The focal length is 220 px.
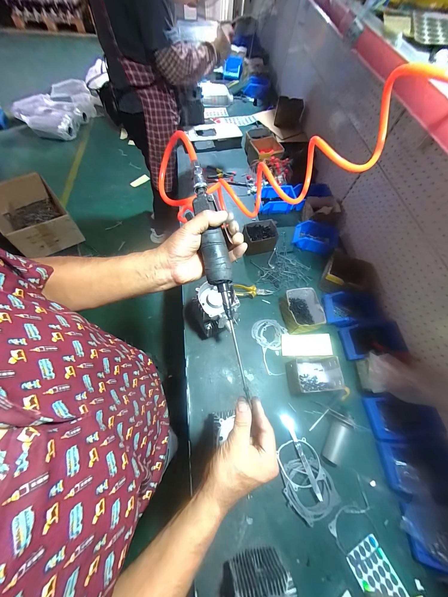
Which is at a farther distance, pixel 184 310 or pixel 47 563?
pixel 184 310

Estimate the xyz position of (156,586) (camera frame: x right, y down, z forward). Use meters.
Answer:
(-0.075, 0.323, 0.247)

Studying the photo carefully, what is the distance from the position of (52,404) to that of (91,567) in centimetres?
13.7

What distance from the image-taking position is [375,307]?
2.695 ft

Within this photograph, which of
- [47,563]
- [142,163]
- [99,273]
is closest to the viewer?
[47,563]

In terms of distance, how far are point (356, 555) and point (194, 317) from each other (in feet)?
2.600

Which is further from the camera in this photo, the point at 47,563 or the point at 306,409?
the point at 306,409

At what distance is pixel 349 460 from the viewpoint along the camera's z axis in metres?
0.675

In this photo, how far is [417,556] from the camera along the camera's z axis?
0.563 metres

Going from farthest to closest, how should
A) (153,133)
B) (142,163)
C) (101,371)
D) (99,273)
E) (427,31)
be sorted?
(142,163)
(153,133)
(427,31)
(99,273)
(101,371)

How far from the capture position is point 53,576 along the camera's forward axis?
151 mm

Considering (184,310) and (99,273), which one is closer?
(99,273)

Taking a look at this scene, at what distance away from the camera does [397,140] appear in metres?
0.704

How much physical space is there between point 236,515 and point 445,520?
0.531 metres

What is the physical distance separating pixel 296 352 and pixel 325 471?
0.343 m

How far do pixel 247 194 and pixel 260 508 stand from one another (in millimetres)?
1263

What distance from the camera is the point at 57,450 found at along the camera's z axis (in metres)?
0.175

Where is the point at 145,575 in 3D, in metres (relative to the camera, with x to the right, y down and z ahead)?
(-0.091, 0.324, 0.257)

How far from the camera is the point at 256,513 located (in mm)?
605

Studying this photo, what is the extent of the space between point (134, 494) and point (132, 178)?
244.2 centimetres

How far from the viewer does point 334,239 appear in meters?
1.004

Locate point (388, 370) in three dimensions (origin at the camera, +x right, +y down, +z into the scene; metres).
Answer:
(0.481, 0.210, 0.644)

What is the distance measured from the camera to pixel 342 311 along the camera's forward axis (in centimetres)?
87.2
